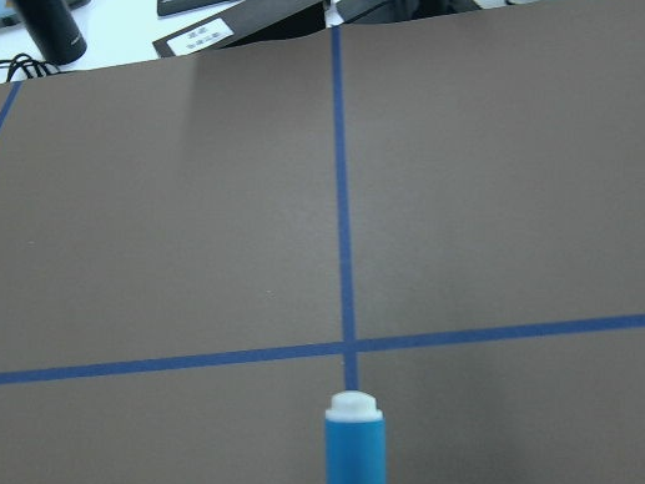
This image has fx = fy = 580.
How far away does the point at (134, 151) sit from the point where this was shot?
Around 605mm.
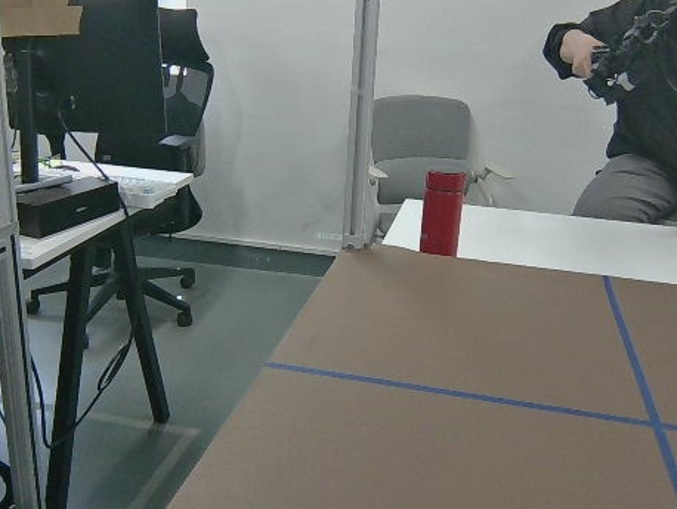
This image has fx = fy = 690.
How far away does the point at (77, 218) sit from the point where this was shot?
Around 1458mm.
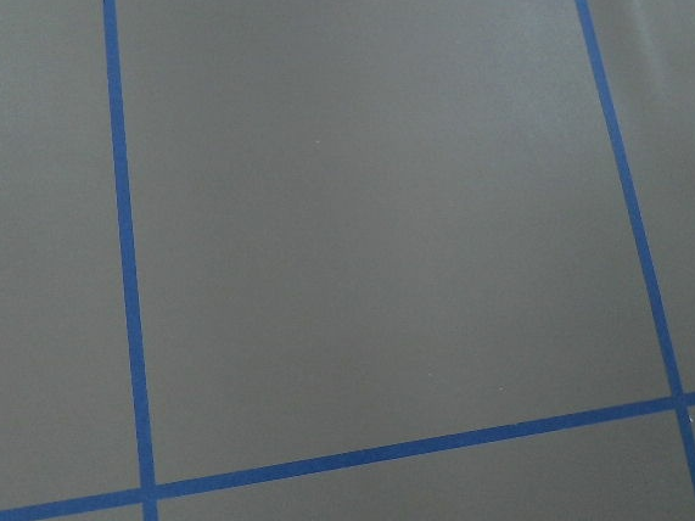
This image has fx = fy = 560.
How far away does the point at (514, 250) sit from the point where this was shot?
Around 449mm.
